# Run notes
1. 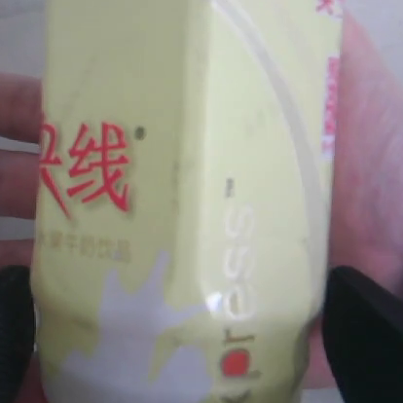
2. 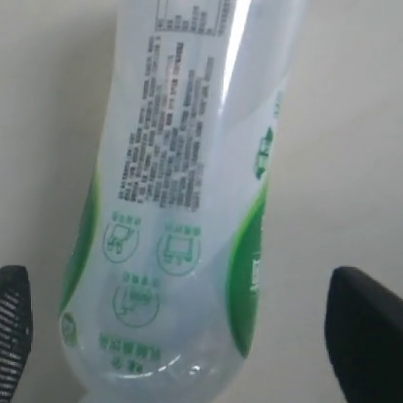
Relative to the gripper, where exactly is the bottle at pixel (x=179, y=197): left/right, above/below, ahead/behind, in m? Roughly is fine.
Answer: 0.00 meters to the left, then 0.02 meters up, then 0.02 meters forward
